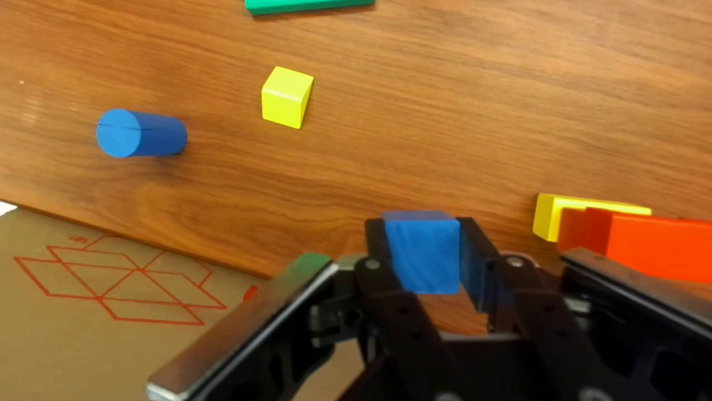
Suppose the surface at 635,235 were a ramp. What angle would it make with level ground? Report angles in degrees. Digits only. 1
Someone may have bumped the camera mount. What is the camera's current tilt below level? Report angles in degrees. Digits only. 82
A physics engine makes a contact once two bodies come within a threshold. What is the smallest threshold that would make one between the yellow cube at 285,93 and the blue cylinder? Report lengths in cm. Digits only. 5.9
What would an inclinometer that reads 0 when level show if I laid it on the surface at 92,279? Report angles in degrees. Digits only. 76
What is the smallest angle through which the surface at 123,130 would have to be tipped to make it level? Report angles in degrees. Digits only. 2
